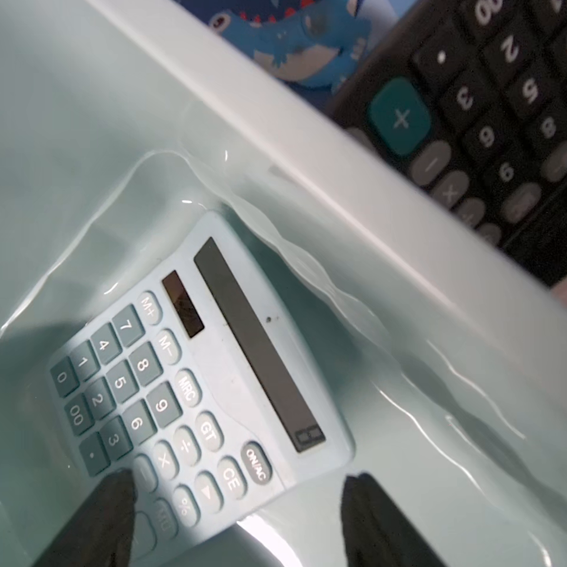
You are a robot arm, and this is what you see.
Measured along the approach axis, the fingertips are short of the calculator @ <202, 387> by 8.3 centimeters.
To line the gripper up with the calculator @ <202, 387>, it needs to move 2.0 centimeters to the left.
